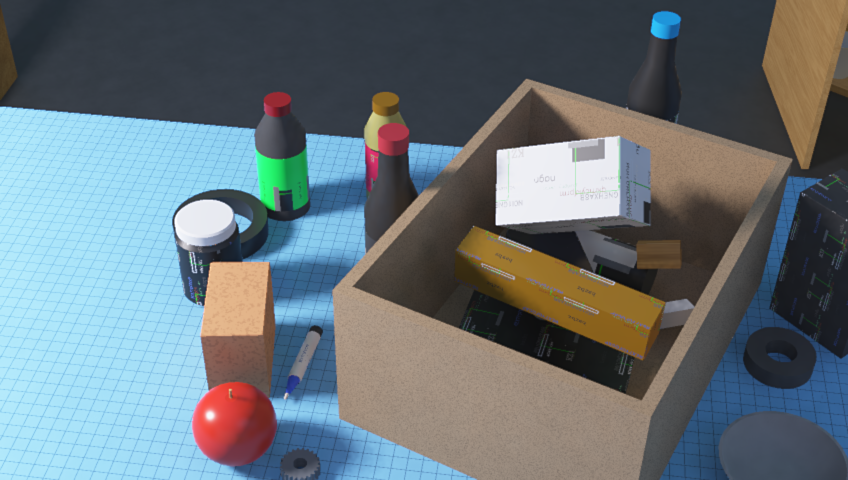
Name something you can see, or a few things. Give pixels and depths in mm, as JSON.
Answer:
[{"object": "block", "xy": [659, 254], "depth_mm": 1253}]

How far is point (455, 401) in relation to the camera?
1.08m

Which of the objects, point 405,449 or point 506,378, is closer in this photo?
point 506,378

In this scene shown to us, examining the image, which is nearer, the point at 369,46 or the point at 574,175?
the point at 574,175

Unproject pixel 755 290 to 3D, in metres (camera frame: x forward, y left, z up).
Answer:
(1.321, -0.361, -0.055)

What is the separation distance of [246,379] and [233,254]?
0.15m

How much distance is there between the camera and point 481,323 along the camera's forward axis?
1266mm

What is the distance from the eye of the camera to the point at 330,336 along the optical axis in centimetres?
127.2

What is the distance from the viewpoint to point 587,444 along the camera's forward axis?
102.3 centimetres

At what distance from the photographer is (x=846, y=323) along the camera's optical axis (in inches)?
48.34

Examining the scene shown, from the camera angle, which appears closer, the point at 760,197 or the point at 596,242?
the point at 760,197

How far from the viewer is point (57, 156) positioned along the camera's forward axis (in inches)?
59.43

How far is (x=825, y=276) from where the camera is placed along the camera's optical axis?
1.23 meters

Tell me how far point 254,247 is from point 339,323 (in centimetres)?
30.1

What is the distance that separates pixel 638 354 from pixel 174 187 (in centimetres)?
62.6

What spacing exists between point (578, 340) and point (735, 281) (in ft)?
0.59

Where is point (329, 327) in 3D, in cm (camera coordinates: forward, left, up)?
(128.2, 10.0, -9.3)

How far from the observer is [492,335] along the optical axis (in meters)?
1.25
